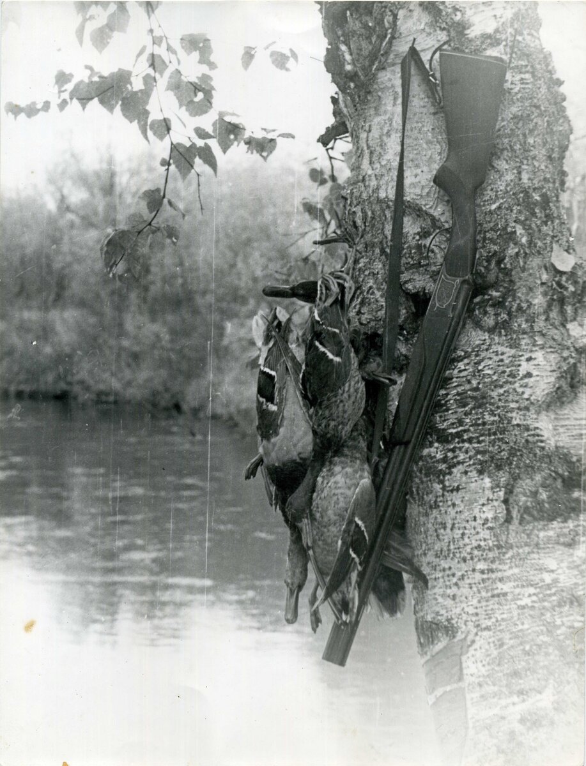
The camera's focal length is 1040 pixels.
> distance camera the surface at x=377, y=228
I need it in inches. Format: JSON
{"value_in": 74.4}
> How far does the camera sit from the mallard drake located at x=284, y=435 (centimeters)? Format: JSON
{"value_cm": 188.3}
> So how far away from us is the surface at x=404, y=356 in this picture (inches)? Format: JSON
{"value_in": 73.8}
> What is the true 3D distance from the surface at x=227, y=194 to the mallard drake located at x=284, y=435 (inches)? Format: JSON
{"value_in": 18.5}
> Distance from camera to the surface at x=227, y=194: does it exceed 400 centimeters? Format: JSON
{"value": false}
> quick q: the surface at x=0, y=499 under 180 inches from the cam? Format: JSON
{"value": true}
